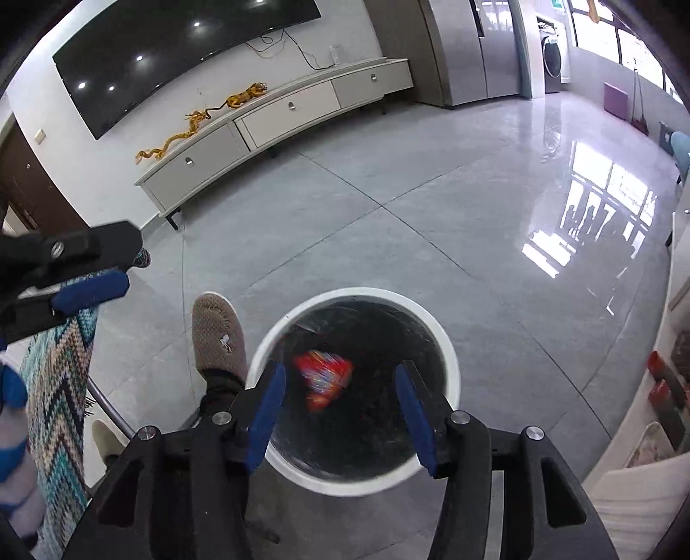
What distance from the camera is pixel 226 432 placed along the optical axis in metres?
0.073

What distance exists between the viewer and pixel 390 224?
793 mm

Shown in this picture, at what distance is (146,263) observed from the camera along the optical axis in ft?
1.348

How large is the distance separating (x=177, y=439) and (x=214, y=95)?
1757 mm

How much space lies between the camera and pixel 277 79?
118.6 cm

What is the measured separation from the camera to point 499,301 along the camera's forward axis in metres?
0.548

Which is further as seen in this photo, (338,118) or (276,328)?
(338,118)

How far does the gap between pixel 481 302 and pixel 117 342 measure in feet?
4.770

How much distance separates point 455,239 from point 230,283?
731mm

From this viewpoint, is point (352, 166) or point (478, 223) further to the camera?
point (352, 166)

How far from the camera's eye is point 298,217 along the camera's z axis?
3.131 ft

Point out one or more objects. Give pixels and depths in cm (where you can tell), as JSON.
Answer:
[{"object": "red snack wrapper", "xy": [324, 380]}, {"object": "tan knitted slipper", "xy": [218, 334], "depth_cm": 50.8}, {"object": "round trash bin", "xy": [449, 357], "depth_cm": 27.4}]

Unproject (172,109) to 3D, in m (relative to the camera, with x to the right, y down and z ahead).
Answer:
(-0.988, -1.117, 1.013)

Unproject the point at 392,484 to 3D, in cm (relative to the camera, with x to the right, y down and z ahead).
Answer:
(5.0, 18.0, 20.9)

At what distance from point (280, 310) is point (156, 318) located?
612mm

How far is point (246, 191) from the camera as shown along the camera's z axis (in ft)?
4.149

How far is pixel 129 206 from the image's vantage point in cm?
127.5

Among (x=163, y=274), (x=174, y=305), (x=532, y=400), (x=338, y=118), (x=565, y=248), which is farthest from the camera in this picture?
(x=338, y=118)
